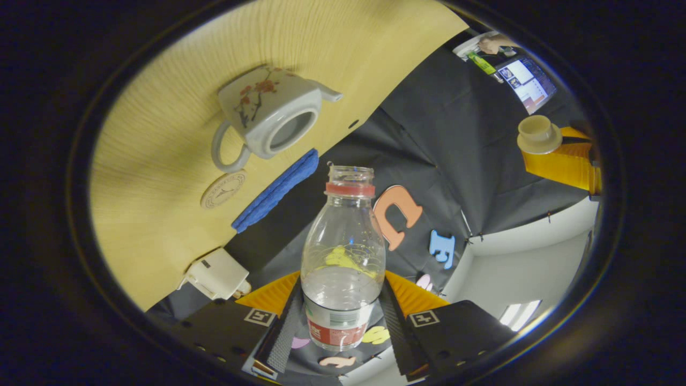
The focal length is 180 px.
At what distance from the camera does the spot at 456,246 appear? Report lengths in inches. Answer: 42
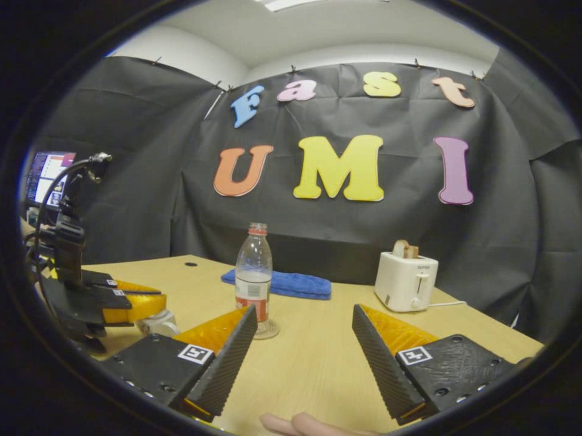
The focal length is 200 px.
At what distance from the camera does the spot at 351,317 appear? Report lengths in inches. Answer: 15
